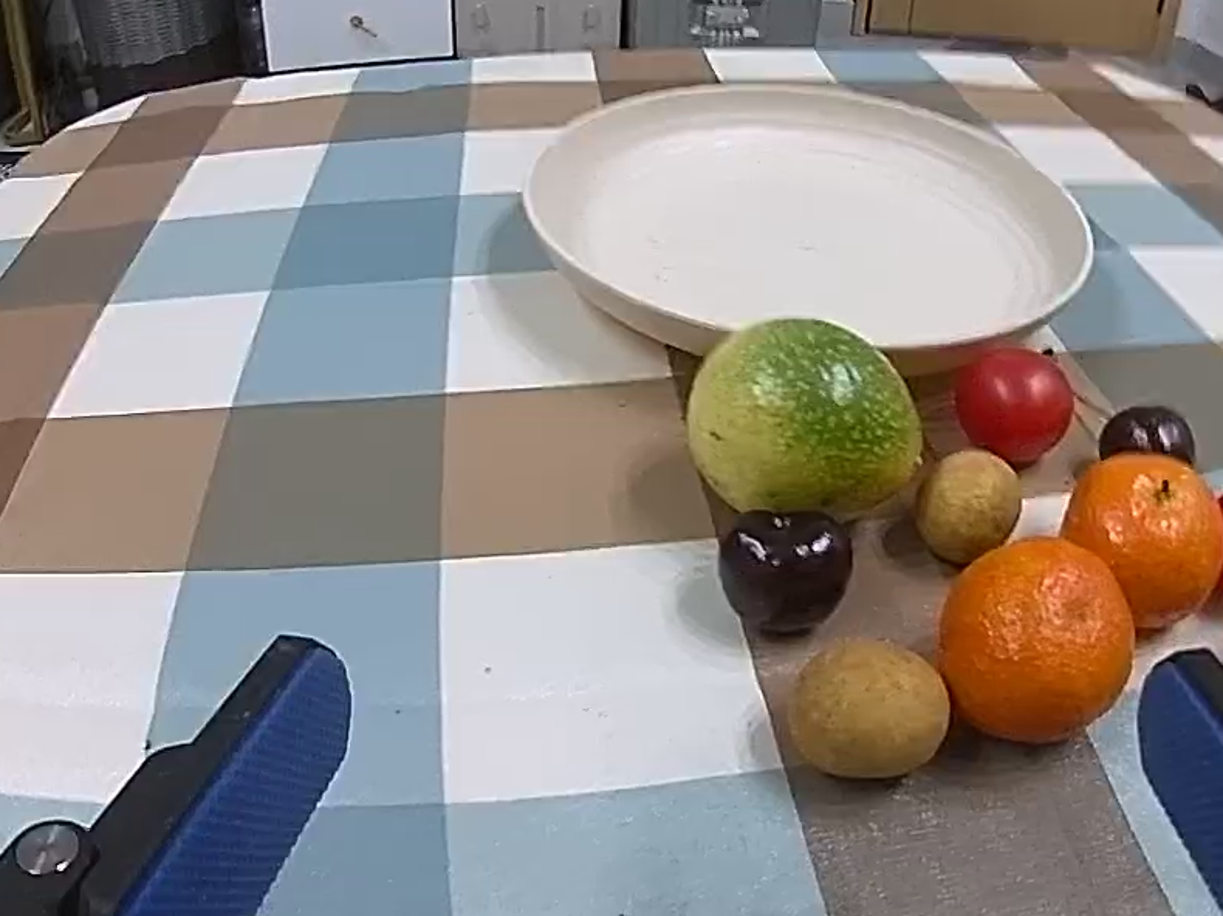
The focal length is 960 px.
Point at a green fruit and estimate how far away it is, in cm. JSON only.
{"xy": [804, 418], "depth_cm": 20.1}
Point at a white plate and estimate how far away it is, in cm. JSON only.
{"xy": [700, 215], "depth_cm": 34.9}
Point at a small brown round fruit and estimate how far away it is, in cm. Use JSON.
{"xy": [872, 712], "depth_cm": 16.0}
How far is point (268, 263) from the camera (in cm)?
31.2
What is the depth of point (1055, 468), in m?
0.253
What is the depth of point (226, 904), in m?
0.070
